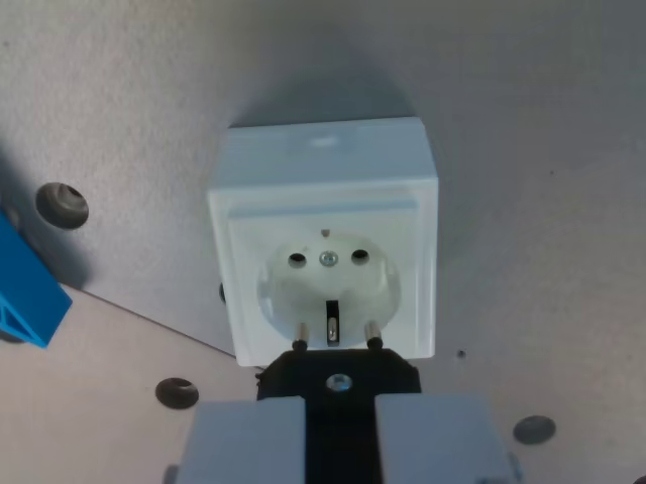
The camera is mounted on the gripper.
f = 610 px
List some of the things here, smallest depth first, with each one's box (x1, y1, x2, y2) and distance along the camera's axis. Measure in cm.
white power socket: [208, 118, 438, 366], 16.0 cm
blue plastic part: [0, 213, 72, 348], 20.7 cm

